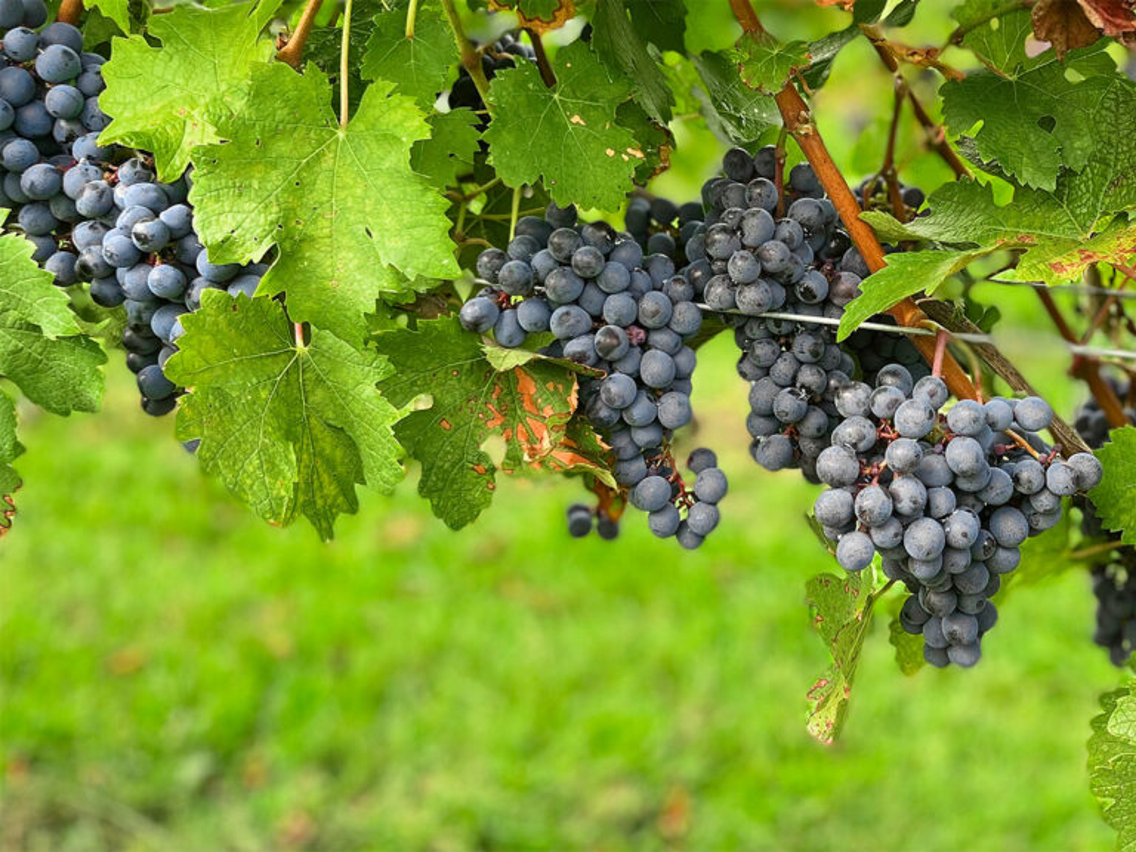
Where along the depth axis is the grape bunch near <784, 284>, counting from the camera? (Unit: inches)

about 32.4 in

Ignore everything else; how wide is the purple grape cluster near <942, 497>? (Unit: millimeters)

about 106 mm

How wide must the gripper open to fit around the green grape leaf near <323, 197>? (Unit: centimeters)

about 10.2 cm

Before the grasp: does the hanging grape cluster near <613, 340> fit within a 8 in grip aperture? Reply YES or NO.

YES

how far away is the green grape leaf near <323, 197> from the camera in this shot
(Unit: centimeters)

about 79.4 cm

